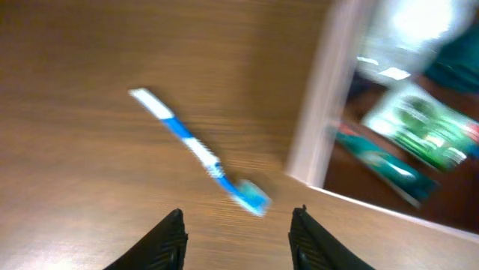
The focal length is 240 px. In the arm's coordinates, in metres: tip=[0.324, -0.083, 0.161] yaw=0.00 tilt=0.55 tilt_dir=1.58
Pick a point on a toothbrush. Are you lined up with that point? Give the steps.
Toothbrush: pixel (247, 193)
Going straight down, the gripper lands at: (239, 181)
Gap right in the image ≈ 0.009 m
Gap up in the image ≈ -0.013 m
Image right, in the arm's axes = (cos(yaw), sin(yaw)) = (cos(0.00), sin(0.00)) = (1.000, 0.000)
Image up, in the arm's axes = (-sin(yaw), cos(yaw)) = (0.000, 1.000)
Move = gap right × image right + gap up × image up = 0.009 × (1.000, 0.000) + (-0.013) × (0.000, 1.000) = (0.009, -0.013) m
New position = tip + move = (0.324, -0.083) + (0.009, -0.013) = (0.333, -0.096) m
Distance to move = √(0.009² + (-0.013)²) = 0.016 m
Lined up (within 0.02 m)? 0.016 < 0.02, so yes
